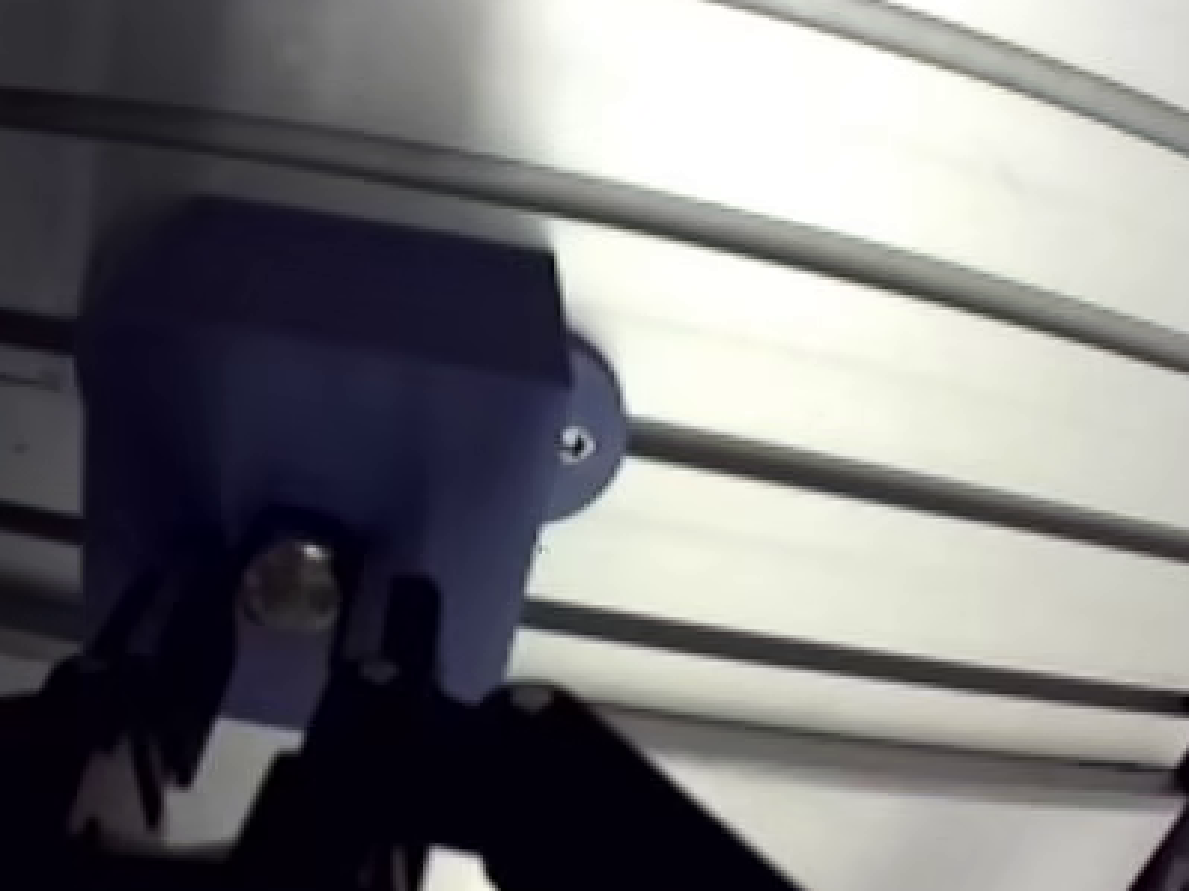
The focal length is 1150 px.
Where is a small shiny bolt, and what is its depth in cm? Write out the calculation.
Position in the image: (287, 600)
Edge pixels: (242, 585), (338, 585)
Apparent size = 338 − 242 = 96 px
True size ≈ 1.5 cm
Distance = focal length × true size ÷ apparent size = 1150 × 1.5 ÷ 96 = 18.0 cm
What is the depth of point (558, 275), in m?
0.23
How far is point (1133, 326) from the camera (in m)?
0.24
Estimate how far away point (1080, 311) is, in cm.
24.0
